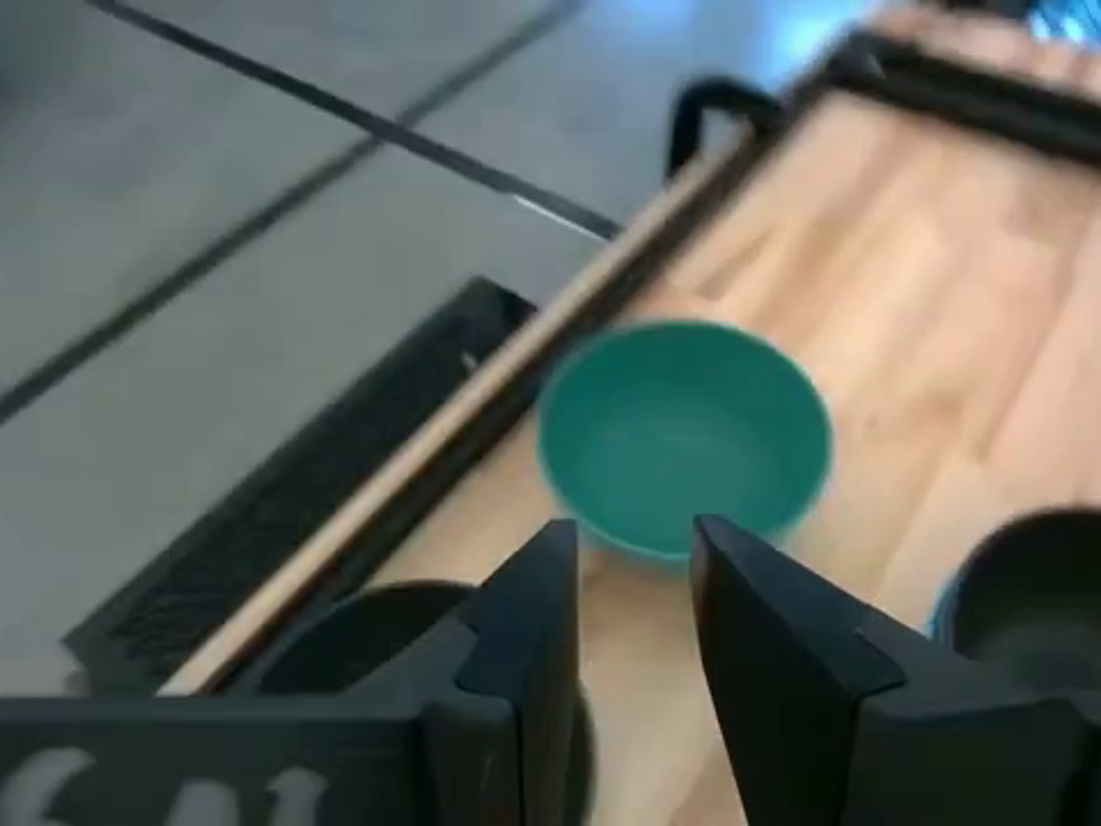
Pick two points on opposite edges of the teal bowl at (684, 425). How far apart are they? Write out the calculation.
True size ≈ 15.0 cm
Opposite edges: (545, 472), (823, 402)
Size in the image = √((823 - 545)² + (472 - 402)²) = 287 px
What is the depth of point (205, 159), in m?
2.06
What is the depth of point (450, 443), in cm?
45.4
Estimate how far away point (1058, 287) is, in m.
0.52
